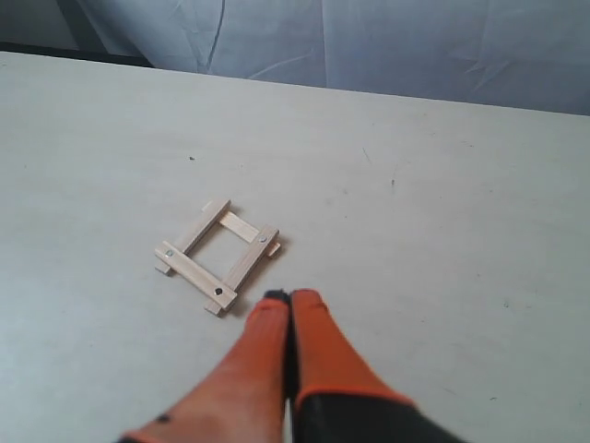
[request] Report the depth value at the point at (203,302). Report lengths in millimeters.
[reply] The camera is separated from the point at (203,302) by 446 mm.
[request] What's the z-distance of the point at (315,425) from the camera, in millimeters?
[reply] The point at (315,425) appears at a camera distance of 63 mm.
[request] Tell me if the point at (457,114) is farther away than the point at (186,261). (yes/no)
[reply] yes
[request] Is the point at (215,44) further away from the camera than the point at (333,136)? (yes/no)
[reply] yes
